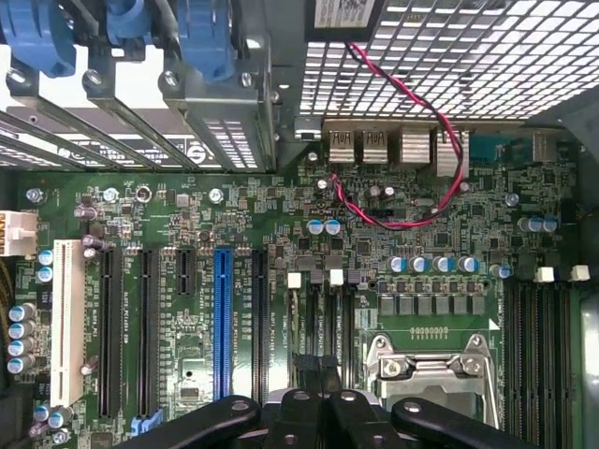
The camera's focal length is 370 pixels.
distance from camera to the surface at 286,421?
About 8.5 cm

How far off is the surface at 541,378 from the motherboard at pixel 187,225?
About 22.0 cm

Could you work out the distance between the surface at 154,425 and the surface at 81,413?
About 4.3 cm

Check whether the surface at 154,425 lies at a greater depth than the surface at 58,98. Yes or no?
Yes

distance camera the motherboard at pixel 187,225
About 20.7 cm

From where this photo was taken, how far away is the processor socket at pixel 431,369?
About 20.4 cm

